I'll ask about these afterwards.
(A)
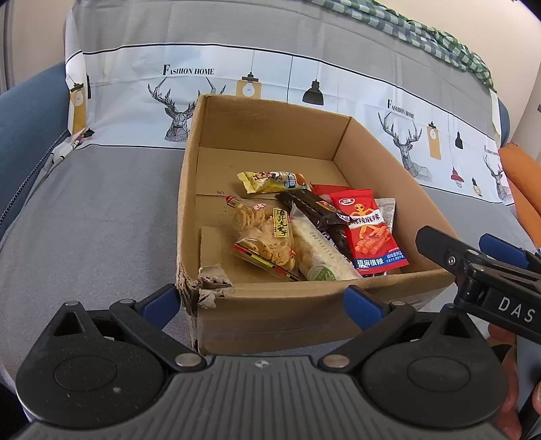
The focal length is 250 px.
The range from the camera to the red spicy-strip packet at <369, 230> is 293 mm.
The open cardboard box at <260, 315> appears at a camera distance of 148 mm.
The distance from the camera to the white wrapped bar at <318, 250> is 253 mm.
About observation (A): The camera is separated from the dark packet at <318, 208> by 306 mm.
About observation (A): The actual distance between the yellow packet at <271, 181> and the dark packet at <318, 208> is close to 81 mm.
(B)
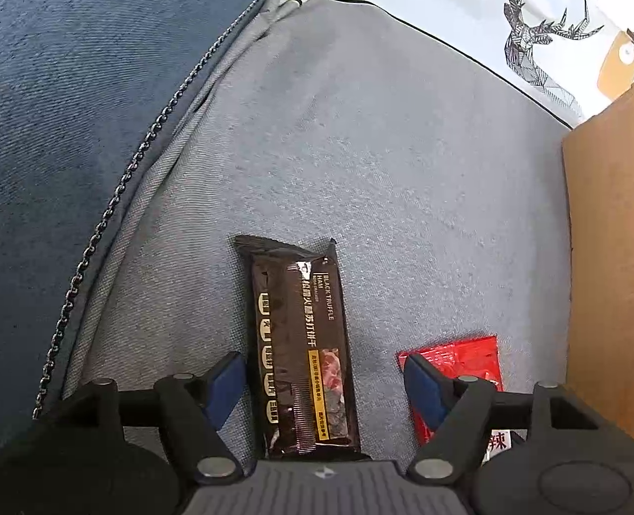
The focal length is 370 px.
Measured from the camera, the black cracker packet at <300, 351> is 159 mm away.
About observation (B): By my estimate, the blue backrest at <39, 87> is 70 mm from the camera.
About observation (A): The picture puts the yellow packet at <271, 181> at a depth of 347 mm.
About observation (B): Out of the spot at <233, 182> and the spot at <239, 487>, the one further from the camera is the spot at <233, 182>.
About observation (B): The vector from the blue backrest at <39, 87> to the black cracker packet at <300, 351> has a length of 141 mm.
